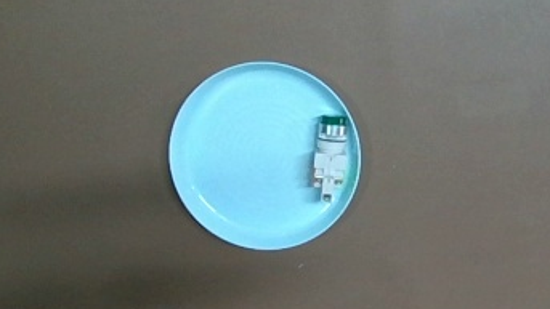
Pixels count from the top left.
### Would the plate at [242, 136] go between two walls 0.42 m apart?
Yep.

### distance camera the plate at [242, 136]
Approximately 0.609 m.

